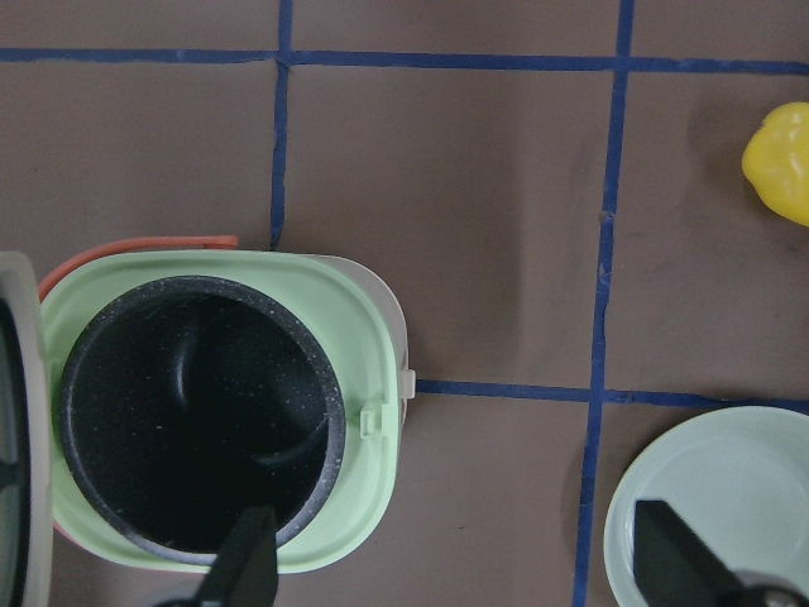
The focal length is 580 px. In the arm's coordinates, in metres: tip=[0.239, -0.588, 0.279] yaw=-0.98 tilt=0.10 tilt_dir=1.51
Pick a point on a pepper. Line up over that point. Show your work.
Pepper: pixel (776, 154)
Where the gripper would land: (455, 367)
Error right in the image ≈ 0.210 m
Error up in the image ≈ 0.143 m
Image right, in the arm's axes = (cos(yaw), sin(yaw)) = (cos(-0.98), sin(-0.98)) = (0.557, -0.830)
Image up, in the arm's axes = (-sin(yaw), cos(yaw)) = (0.830, 0.557)
Move = error right × image right + error up × image up = 0.210 × (0.557, -0.830) + 0.143 × (0.830, 0.557) = (0.236, -0.095) m
New position = tip + move = (0.239, -0.588) + (0.236, -0.095) = (0.475, -0.683) m
Distance to move = √(0.236² + (-0.095)²) = 0.254 m
Lined up before the move (within 0.02 m)? 0.254 ≥ 0.02, so no
